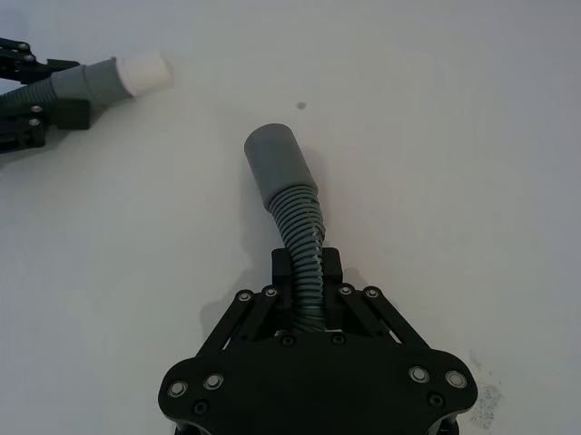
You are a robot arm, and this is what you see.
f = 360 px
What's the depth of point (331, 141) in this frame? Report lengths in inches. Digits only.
8.6
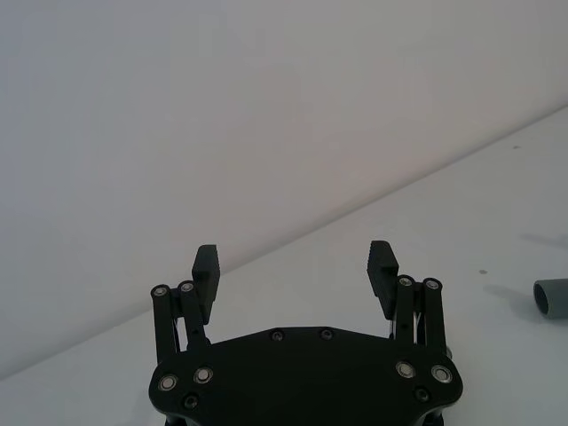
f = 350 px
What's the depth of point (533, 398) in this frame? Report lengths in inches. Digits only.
8.2
